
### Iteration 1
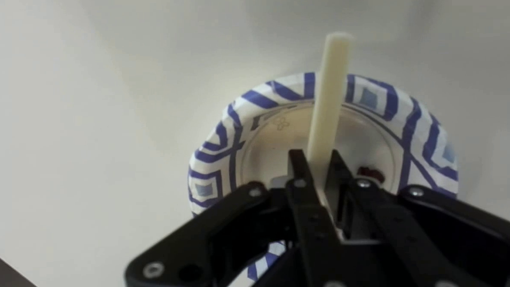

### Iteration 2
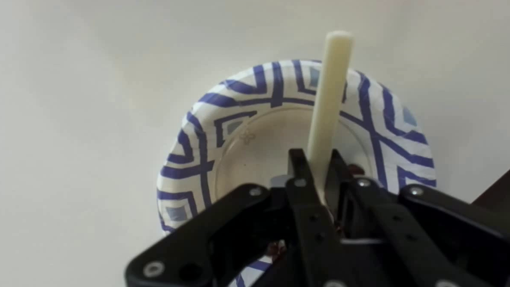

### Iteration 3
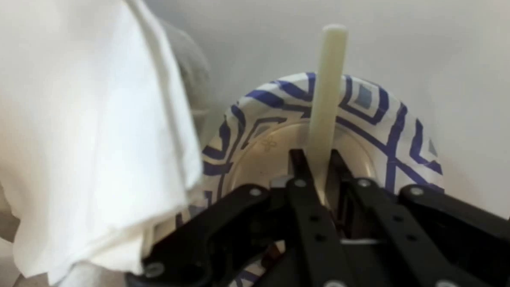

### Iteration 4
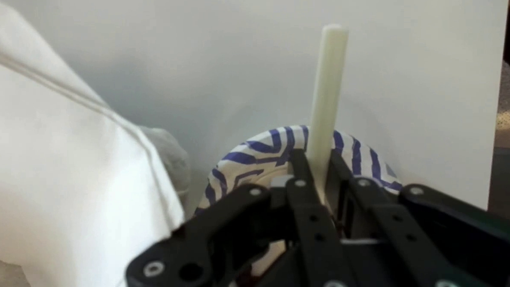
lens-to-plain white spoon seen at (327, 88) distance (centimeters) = 13.4
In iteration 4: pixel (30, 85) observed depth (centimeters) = 9.7
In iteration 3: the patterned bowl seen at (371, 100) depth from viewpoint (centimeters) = 16.8
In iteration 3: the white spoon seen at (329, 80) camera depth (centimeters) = 14.8
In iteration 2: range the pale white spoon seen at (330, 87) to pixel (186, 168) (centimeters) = 8.8
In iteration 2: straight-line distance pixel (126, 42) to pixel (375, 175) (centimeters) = 16.7
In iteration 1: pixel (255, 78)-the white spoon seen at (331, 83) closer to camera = white spoon seen at (331, 83)
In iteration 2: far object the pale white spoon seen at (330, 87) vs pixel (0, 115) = pixel (0, 115)
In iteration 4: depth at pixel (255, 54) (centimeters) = 22.2
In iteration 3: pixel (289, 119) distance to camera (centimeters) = 18.3
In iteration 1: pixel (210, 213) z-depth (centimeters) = 10.8
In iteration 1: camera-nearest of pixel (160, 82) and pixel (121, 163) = pixel (160, 82)
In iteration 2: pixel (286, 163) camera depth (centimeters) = 19.5
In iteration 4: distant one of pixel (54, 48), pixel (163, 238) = pixel (54, 48)
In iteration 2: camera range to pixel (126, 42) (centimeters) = 18.9
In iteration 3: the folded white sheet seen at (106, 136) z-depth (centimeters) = 8.3
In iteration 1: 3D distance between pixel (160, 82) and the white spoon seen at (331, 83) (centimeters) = 11.0
